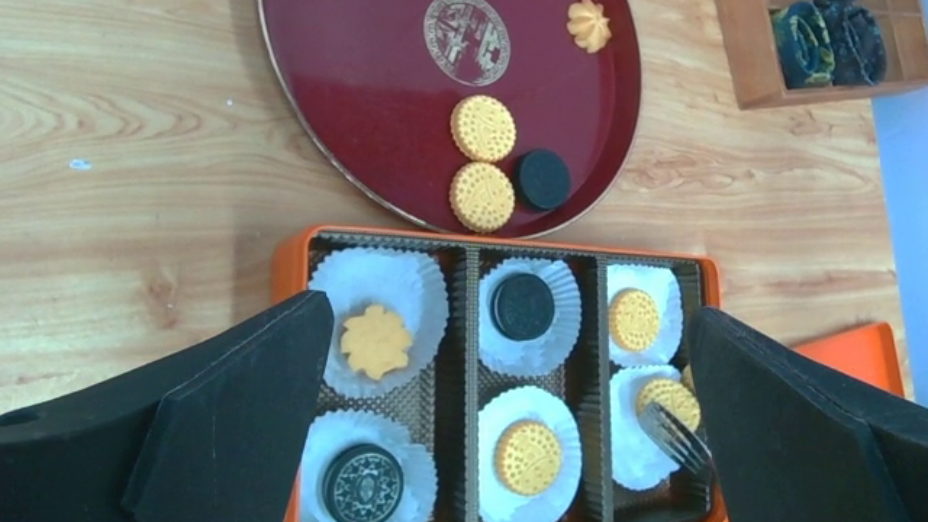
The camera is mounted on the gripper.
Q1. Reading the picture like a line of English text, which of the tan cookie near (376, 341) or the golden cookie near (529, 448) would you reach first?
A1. The tan cookie

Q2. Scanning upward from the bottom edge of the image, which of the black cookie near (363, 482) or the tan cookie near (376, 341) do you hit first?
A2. The black cookie

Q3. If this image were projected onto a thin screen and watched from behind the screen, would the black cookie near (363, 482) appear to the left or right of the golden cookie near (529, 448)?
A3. Right

